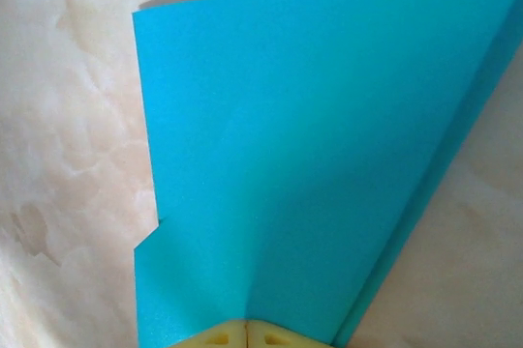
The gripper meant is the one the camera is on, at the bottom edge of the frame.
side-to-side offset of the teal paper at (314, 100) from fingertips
Right 1.1 cm.
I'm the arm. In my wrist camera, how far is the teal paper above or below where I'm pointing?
Up 5.9 cm.
